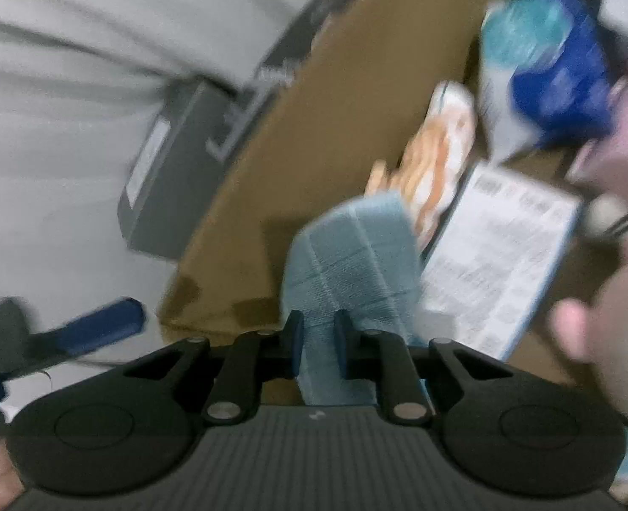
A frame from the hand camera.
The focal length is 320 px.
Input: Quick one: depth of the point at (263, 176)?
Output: ~160 mm
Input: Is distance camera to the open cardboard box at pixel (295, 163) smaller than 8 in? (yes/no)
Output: yes
